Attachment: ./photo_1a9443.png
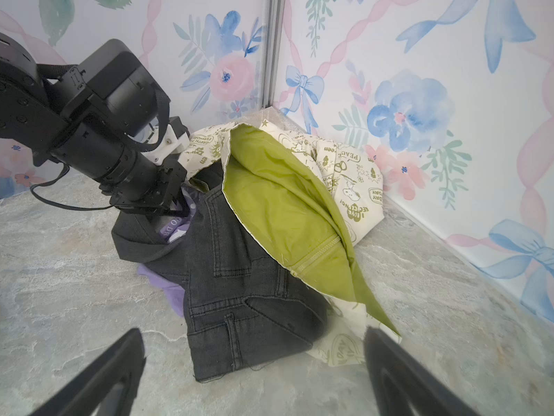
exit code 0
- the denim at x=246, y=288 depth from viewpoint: 30.8 cm.
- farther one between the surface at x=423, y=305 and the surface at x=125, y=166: The surface at x=423, y=305.
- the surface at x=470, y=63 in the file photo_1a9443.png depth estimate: 38.3 cm.
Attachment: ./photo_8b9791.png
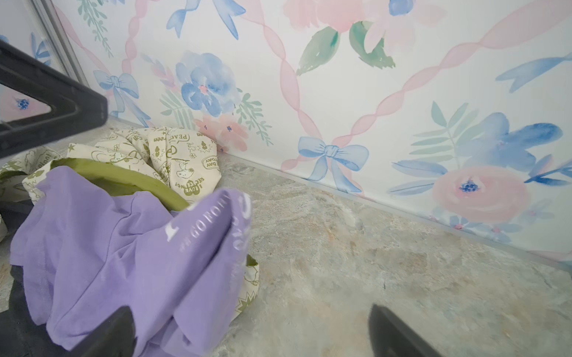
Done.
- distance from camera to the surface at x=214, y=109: 55.8 cm.
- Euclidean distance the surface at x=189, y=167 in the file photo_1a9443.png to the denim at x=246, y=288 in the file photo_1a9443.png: 24.3 cm.
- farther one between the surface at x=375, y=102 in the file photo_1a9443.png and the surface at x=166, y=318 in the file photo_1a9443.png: The surface at x=375, y=102 in the file photo_1a9443.png.
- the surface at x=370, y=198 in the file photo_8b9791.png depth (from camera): 58.0 cm.
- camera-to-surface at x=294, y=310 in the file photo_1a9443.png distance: 28.7 cm.
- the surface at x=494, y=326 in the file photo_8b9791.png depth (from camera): 42.9 cm.
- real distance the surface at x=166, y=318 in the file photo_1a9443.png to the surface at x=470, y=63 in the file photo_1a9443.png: 58.0 cm.
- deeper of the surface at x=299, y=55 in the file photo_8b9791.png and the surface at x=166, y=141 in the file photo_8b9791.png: The surface at x=166, y=141 in the file photo_8b9791.png.
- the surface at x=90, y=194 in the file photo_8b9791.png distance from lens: 27.4 cm.
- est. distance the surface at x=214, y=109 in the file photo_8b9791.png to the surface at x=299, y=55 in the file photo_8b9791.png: 22.8 cm.
